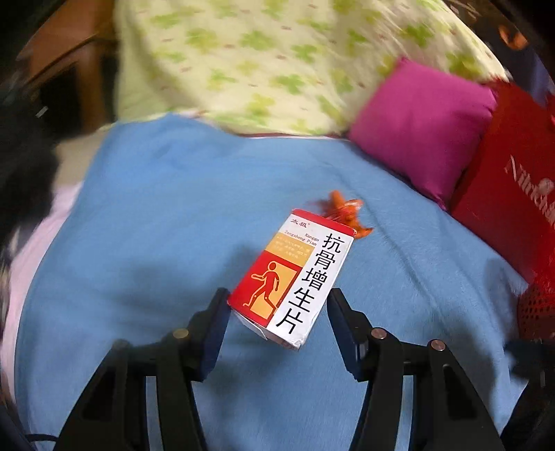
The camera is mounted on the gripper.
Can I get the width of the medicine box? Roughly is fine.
approximately 2 inches
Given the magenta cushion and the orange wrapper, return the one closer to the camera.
the orange wrapper
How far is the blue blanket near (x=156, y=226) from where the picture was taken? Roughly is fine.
approximately 10 inches
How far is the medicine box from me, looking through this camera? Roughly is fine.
approximately 5 inches
